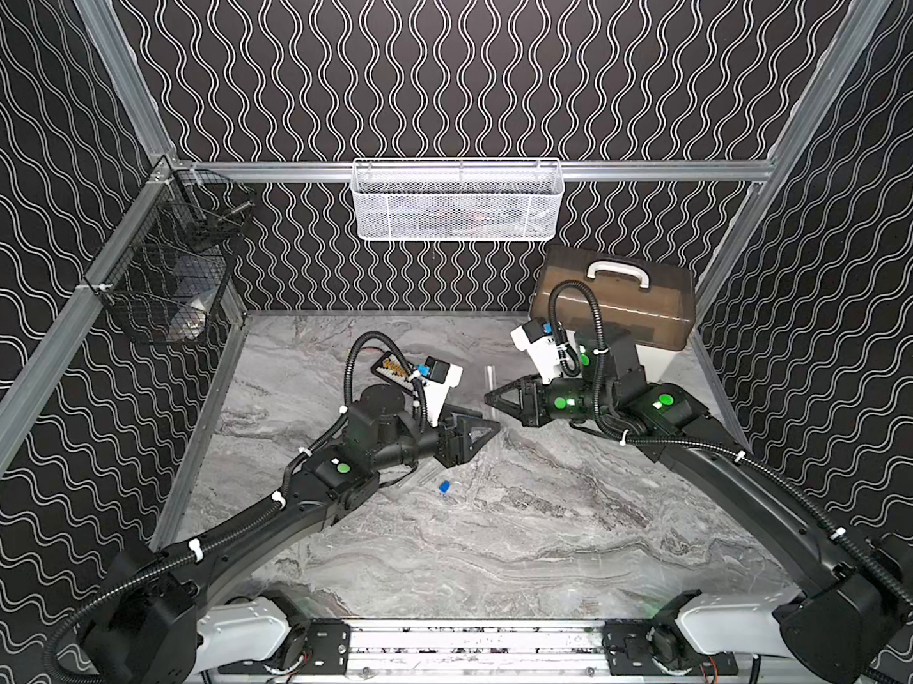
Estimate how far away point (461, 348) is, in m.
1.161
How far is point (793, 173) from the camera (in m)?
0.928
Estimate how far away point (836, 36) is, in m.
0.782
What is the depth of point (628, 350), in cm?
56.5
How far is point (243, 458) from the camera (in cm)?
97.9
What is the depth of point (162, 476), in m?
0.945
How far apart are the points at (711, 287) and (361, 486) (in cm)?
101.3
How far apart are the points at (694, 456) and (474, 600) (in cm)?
48.4
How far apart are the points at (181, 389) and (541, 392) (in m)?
0.788
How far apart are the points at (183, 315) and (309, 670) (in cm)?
61.9
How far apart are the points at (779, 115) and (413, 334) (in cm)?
85.4
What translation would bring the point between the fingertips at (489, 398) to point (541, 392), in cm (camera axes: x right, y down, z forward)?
6.4, -1.3, -7.9
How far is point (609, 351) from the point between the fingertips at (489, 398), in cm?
22.4
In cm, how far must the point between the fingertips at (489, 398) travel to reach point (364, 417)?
23.1
